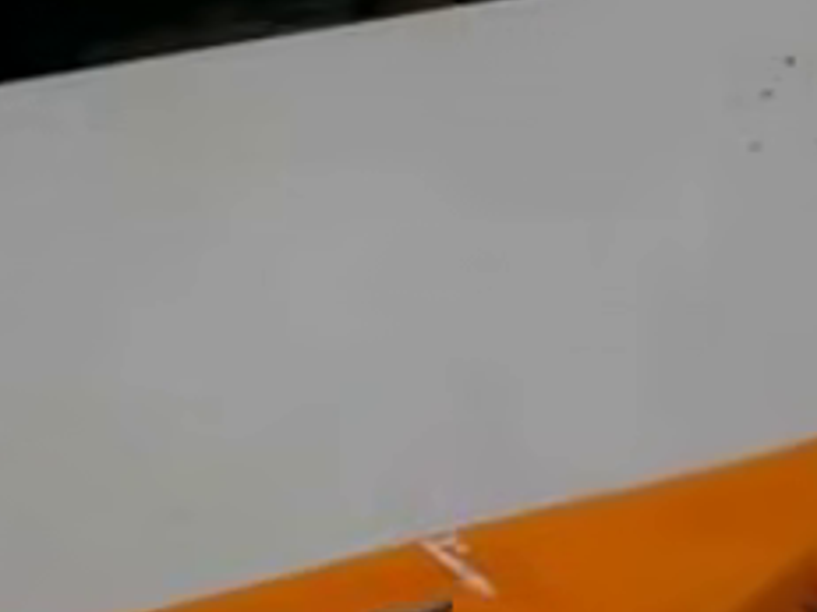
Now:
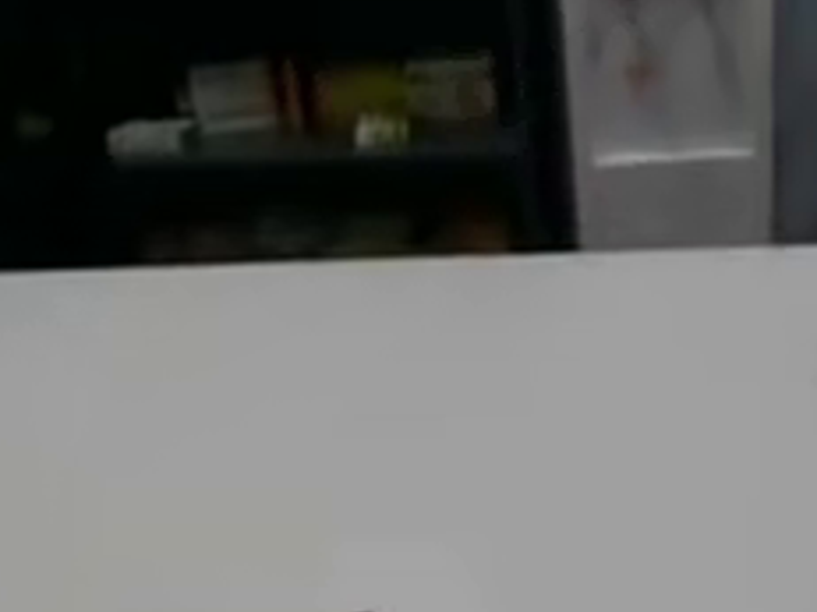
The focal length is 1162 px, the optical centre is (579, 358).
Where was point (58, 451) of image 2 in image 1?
[9, 262]
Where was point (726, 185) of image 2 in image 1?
out of view
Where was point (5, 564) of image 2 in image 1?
out of view
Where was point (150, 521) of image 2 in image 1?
[106, 316]
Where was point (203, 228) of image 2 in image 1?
[142, 31]
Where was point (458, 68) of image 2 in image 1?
out of view
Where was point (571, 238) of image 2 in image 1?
out of view
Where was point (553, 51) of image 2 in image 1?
out of view
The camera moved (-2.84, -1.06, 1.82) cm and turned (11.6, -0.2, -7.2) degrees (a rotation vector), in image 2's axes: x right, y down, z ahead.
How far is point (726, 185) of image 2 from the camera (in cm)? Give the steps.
Match in image 1: out of view, so can't triangulate
Estimated depth ≈ 174.1 cm
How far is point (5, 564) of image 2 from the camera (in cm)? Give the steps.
Match in image 1: out of view, so can't triangulate
Estimated depth ≈ 47.1 cm
